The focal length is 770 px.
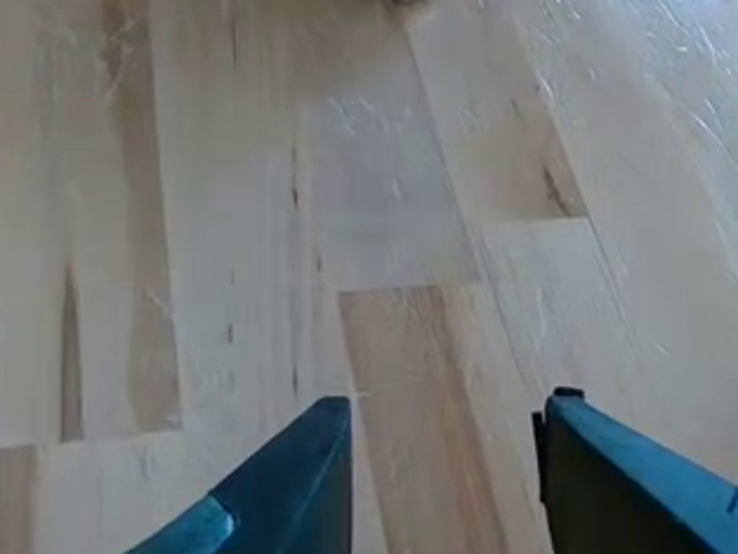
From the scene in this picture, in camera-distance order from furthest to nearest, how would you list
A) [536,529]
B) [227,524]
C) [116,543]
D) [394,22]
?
[394,22] > [536,529] > [116,543] > [227,524]

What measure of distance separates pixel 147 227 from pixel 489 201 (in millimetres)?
103

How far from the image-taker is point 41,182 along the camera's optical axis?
0.689 ft

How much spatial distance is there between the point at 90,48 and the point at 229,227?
3.04 inches

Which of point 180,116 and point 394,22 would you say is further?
point 394,22

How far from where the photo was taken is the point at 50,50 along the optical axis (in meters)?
0.23

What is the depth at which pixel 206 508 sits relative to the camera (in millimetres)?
71

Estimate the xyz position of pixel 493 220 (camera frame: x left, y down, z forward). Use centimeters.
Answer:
(-3.9, -1.7, 23.5)

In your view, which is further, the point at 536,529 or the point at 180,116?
the point at 180,116

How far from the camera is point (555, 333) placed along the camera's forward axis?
219 millimetres

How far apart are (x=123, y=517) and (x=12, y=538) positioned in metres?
0.02

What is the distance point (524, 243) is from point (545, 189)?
24mm

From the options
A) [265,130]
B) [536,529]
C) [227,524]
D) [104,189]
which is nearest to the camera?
[227,524]

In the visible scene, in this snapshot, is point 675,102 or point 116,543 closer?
point 116,543

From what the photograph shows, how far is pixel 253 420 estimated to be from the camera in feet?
0.61

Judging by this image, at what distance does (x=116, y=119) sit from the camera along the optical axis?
0.23 m

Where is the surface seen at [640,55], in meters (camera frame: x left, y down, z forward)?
(-0.103, -0.084, 0.291)

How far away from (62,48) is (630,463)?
217mm

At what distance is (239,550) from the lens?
0.206 ft

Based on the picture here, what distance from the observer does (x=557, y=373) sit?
21.2 cm

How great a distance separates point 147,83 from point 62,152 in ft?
0.12

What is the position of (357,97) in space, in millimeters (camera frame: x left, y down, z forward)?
(4, -58, 250)

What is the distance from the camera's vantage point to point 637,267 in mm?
237
